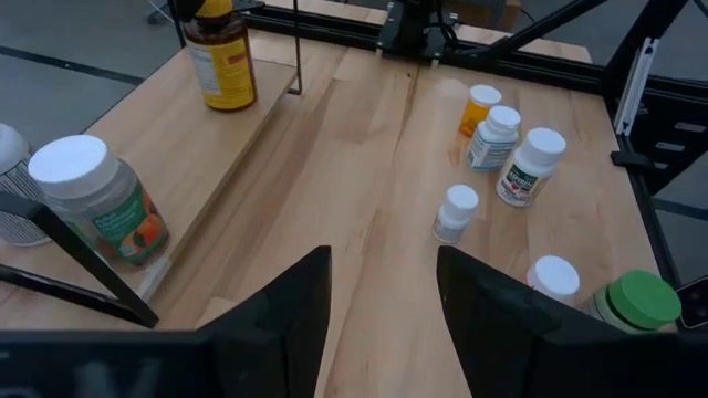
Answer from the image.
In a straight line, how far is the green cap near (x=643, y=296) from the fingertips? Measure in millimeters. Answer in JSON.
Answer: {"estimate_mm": 292}
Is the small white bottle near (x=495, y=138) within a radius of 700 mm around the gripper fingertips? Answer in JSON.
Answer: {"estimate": true}
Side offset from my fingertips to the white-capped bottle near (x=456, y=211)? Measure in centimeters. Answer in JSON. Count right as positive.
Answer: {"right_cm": 9.6}
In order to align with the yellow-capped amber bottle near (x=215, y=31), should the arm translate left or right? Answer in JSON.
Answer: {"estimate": "left"}
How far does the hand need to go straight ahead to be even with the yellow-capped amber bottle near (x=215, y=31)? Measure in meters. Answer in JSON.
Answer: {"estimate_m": 0.347}
